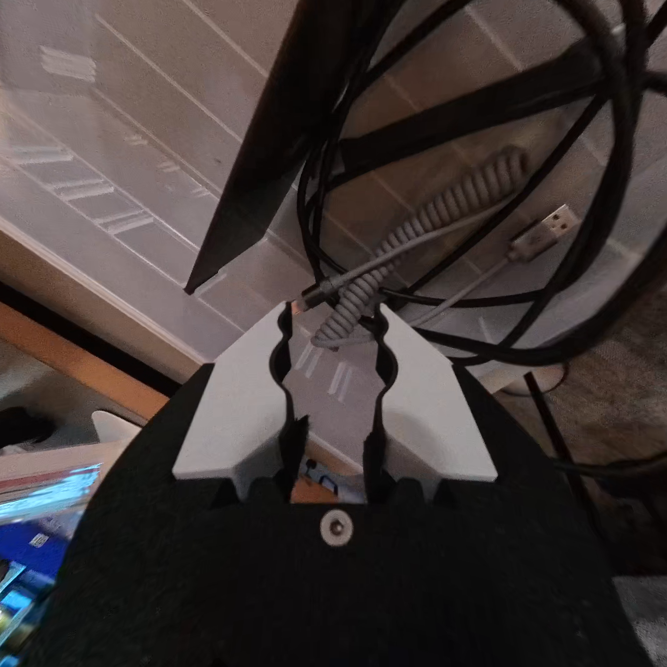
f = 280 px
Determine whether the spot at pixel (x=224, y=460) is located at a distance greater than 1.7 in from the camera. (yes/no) yes
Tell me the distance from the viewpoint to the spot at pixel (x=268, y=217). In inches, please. About 6.7 in from the camera.
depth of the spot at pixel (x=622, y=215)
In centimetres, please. Estimated at 13.1 cm.
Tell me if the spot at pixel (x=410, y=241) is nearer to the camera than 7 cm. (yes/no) no
